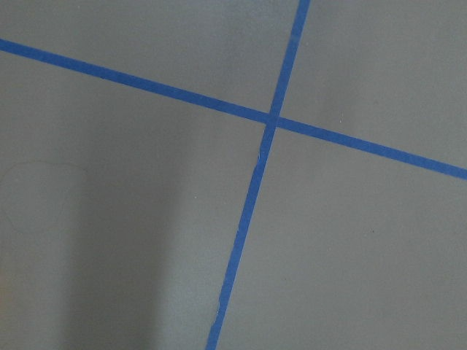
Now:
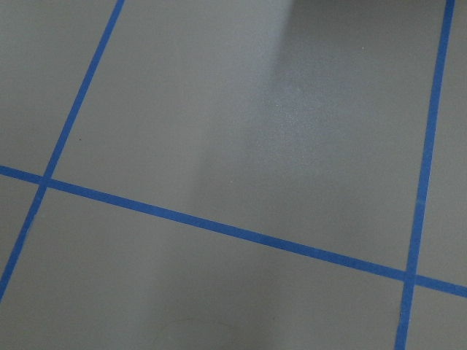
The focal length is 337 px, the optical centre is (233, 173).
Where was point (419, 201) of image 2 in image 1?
[293, 38]
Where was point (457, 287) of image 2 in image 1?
[318, 130]
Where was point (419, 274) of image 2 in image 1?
[282, 116]
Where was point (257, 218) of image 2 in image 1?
[111, 52]
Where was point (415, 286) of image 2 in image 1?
[276, 128]
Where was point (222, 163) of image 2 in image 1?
out of view
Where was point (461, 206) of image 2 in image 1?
[337, 46]
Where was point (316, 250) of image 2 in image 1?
[176, 90]
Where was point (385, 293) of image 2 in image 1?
[246, 135]
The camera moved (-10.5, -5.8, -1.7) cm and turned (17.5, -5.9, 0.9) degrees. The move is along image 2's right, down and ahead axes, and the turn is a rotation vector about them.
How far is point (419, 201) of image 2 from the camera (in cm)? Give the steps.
In image 1: (293, 38)
Lens distortion: small
Without the rotation = (293, 38) rotated by (-17.5, 5.9, -0.9) degrees = (323, 145)
Shift in x = 323 - 419 = -96 px
Pixels from centre = 323 - 233 = 90 px
Depth = (focal length * move right - pixels from centre * move ahead) / shift = (337 * (-10.5) - 90 * (-1.7)) / (-96) = (-3538.5 - (-153)) / (-96) = -3385.5 / (-96) = 35.3 cm
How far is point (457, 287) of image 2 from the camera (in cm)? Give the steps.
In image 1: (318, 130)
Lens distortion: small
Without the rotation = (318, 130) rotated by (-17.5, 5.9, -0.9) degrees = (357, 233)
Shift in x = 357 - 457 = -100 px
Pixels from centre = 357 - 233 = 124 px
Depth = (focal length * move right - pixels from centre * move ahead) / shift = (337 * (-10.5) - 124 * (-1.7)) / (-100) = (-3538.5 - (-210.8)) / (-100) = -3327.7 / (-100) = 33.3 cm
